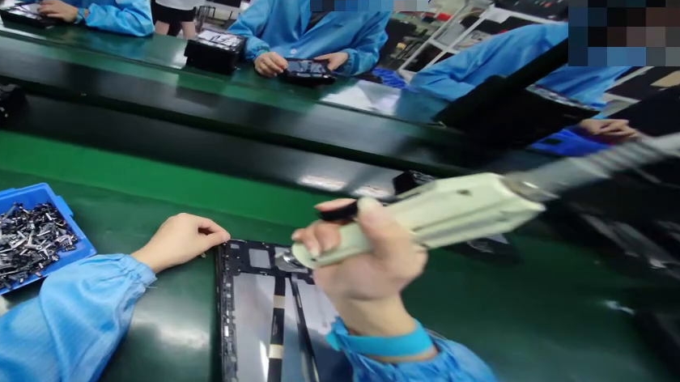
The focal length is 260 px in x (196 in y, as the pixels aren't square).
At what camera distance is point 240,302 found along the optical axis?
0.279 metres

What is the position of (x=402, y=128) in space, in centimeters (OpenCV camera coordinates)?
(17.7, -27.8, 115.7)

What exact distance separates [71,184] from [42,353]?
290 mm

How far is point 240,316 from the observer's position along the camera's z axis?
0.266 m

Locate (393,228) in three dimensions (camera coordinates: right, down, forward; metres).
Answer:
(0.029, 0.031, 0.203)

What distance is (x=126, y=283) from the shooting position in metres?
0.170

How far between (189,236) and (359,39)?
132.6cm

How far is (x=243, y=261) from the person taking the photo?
32.1 cm

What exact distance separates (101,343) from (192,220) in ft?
0.593

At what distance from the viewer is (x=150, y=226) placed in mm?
297

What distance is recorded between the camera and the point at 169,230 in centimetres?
24.9

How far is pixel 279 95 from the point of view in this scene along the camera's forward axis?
3.111ft

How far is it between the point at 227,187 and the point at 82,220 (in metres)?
0.271

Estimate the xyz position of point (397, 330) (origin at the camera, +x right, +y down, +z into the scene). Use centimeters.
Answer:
(3.8, 13.6, 24.1)

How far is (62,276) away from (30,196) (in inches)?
6.24

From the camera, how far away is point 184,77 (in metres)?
0.724

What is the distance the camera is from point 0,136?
221 millimetres
